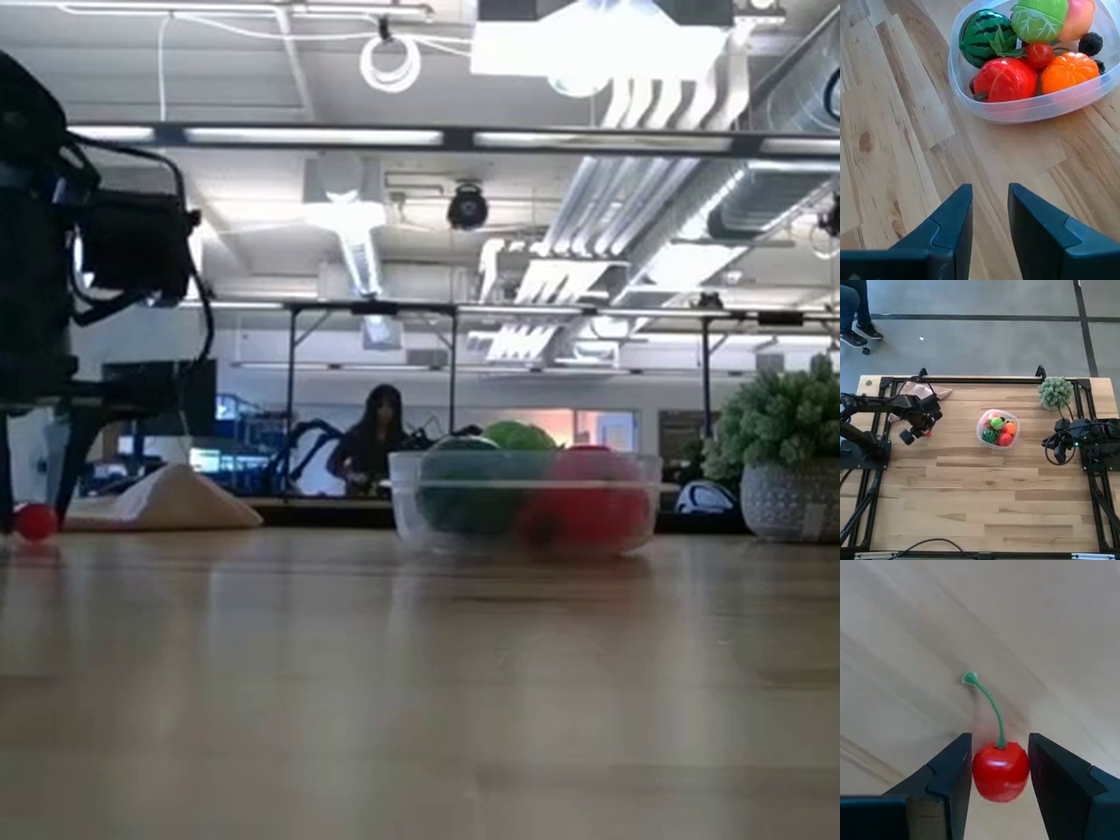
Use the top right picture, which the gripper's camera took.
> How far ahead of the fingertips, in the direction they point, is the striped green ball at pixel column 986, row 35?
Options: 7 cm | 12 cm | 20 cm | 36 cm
20 cm
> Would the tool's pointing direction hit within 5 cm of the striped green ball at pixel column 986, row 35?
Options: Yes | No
No
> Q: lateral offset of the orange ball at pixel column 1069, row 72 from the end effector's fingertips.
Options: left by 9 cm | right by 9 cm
right by 9 cm
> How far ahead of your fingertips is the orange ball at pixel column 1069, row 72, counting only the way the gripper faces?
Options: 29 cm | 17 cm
17 cm
